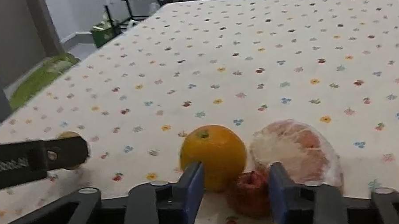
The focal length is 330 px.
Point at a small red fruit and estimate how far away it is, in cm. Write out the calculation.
Location: (252, 192)
Endpoints: (246, 172), (249, 217)
Apparent size = sqrt((249 - 246)^2 + (217 - 172)^2) = 45 px
Actual size: about 2.4 cm
Distance = focal length * actual size / apparent size = 330 * 2.4 / 45 = 17.6 cm
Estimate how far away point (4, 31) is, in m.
2.094
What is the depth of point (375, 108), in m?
0.224
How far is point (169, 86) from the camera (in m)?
0.302
